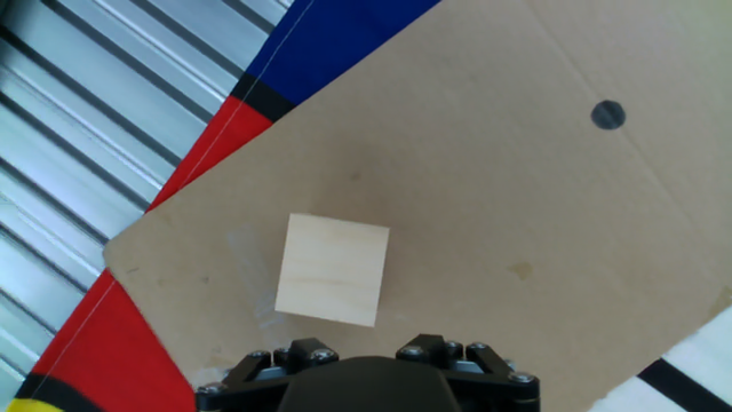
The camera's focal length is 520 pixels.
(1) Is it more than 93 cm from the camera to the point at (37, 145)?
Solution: No.
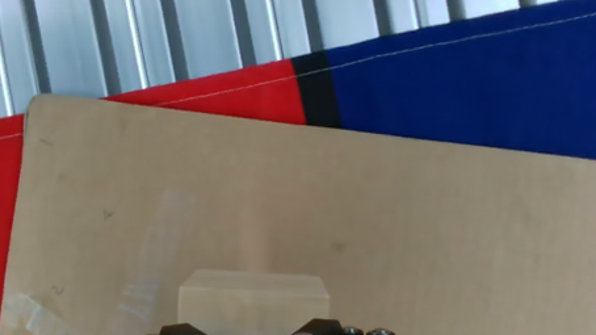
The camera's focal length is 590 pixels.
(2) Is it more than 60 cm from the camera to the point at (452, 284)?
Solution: No.
